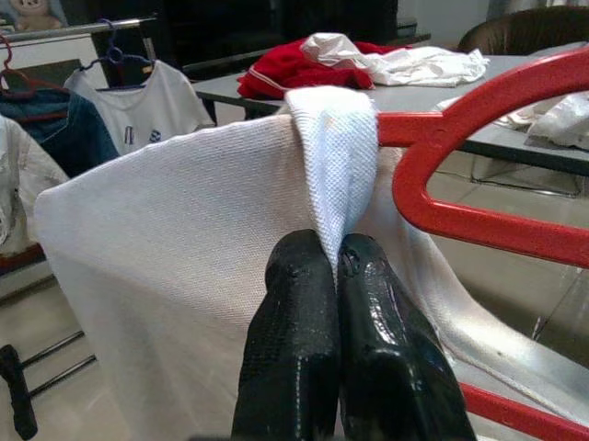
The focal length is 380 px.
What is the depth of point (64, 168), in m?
0.853
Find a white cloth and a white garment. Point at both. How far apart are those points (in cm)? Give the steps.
White cloth: at (420, 66), depth ≈ 84.9 cm
White garment: at (152, 114), depth ≈ 95.4 cm
Gap across the image ≈ 65.3 cm
Depth gap = 95.4 − 84.9 = 10.5 cm
Total distance = √(gap across the image² + depth gap²) = √(65.3² + 10.5²) = 66.1 cm
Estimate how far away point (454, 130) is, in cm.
9.8
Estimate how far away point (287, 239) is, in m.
0.081
